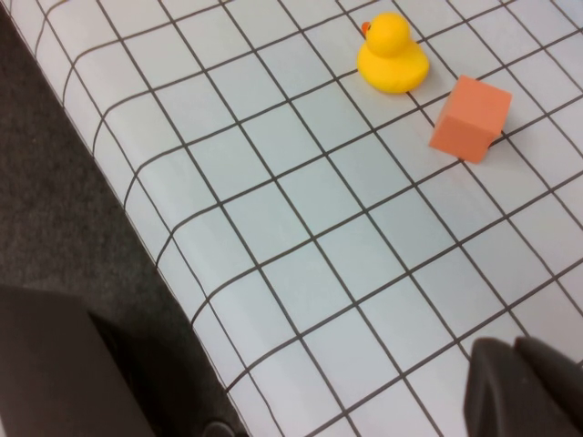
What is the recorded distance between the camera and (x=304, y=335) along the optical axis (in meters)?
0.328

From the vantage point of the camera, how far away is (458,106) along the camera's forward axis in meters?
0.354

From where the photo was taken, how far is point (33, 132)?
104.6cm

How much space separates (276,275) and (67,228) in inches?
29.22

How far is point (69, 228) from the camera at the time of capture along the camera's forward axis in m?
0.980

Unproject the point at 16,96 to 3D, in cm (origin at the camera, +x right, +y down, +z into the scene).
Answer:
(-51.6, -24.7, 107.2)

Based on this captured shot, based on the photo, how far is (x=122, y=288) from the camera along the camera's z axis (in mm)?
948

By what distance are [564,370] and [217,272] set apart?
0.261 m

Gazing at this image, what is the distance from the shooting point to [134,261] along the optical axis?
96.7cm

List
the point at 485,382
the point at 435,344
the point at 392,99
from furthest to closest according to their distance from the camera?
1. the point at 392,99
2. the point at 435,344
3. the point at 485,382

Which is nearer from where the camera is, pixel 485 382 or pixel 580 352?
pixel 485 382

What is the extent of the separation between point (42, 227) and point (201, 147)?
714mm

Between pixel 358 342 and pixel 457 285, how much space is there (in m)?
0.075

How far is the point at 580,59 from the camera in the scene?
427mm

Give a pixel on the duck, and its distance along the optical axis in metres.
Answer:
[392,55], 0.378 metres

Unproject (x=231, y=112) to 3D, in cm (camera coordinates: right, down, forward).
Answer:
(-3.6, -7.8, 38.2)

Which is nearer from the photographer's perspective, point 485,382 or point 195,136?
point 485,382

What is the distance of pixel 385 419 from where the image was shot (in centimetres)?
31.4
